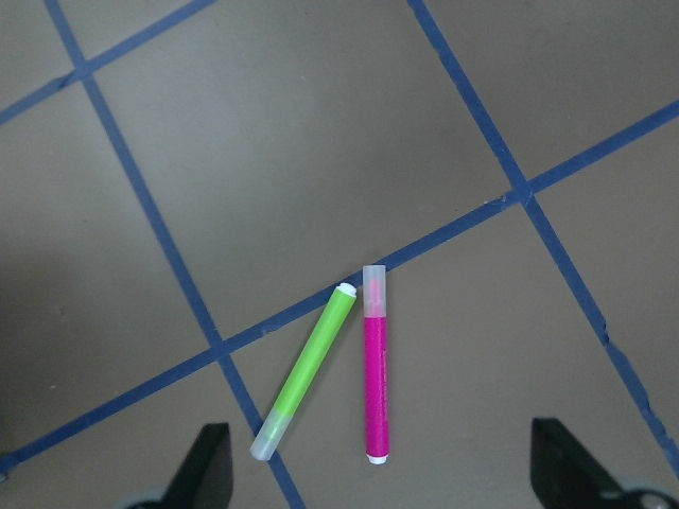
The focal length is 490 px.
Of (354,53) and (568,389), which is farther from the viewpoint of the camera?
(354,53)

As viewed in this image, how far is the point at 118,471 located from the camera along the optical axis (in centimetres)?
35.8

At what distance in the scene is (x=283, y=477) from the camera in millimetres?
345

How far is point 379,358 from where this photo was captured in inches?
13.10

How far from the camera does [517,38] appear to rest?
34.1 centimetres

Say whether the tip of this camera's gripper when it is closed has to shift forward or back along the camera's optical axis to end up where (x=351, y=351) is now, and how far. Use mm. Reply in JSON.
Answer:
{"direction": "forward", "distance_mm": 184}

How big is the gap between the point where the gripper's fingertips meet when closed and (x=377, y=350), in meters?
0.17

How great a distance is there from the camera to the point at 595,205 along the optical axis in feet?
1.08

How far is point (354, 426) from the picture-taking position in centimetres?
34.1

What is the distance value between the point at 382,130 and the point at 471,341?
0.16 meters

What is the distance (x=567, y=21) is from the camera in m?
0.34

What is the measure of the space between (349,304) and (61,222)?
0.747 ft

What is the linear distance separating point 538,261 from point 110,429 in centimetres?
32.7

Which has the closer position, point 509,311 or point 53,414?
point 509,311

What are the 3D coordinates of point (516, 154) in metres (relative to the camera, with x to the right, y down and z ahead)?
(0.119, -0.069, 0.338)

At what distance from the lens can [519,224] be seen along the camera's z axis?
1.100ft

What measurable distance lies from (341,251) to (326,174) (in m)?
0.06

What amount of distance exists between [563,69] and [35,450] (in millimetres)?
469

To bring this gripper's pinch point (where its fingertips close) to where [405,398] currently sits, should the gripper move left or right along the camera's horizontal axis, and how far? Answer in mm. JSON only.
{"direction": "right", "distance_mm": 32}

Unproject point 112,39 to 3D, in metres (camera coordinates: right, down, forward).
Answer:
(-0.174, -0.164, 0.374)

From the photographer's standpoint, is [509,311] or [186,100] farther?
[186,100]

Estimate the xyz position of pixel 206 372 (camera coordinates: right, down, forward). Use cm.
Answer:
(-9.7, 8.5, 35.4)

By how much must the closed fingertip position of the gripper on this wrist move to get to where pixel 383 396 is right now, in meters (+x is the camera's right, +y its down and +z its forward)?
(0.016, 0.038, 0.174)

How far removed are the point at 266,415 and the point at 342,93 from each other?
234 mm

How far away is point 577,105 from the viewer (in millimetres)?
335
